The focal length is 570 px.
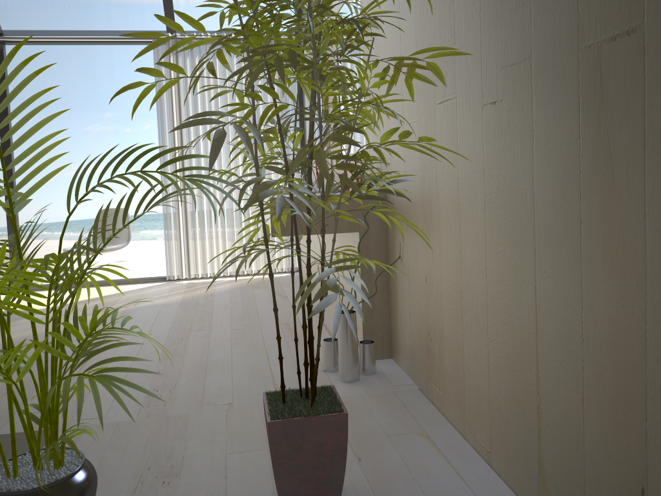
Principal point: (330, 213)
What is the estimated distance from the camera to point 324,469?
143 centimetres

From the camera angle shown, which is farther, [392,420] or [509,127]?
[392,420]

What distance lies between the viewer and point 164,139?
4795 millimetres

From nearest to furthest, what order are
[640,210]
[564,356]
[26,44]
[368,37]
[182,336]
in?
1. [640,210]
2. [564,356]
3. [368,37]
4. [182,336]
5. [26,44]

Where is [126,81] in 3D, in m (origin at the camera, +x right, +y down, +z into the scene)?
(-5.18, -3.35, 14.50)

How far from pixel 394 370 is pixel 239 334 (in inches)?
41.1

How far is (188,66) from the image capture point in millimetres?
4825

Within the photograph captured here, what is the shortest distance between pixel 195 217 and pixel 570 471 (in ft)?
13.2

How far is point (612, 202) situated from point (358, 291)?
540mm

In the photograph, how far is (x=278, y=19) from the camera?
3.82 feet

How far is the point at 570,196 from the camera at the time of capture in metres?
1.21

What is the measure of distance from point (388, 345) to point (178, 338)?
1215 mm

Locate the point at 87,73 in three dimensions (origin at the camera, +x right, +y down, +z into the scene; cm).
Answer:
(-605, -348, 1422)

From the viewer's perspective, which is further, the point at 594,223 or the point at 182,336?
the point at 182,336

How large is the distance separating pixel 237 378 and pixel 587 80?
190 cm

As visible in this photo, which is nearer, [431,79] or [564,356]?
[564,356]

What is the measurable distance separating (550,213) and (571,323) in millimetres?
245

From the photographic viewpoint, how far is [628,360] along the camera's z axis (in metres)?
1.05

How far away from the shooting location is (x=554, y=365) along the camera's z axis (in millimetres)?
1298

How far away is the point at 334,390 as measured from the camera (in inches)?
62.2

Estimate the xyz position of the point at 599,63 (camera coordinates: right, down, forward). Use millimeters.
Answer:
(513, -286, 1088)

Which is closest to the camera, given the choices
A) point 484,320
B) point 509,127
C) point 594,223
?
point 594,223

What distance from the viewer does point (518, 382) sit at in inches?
57.8
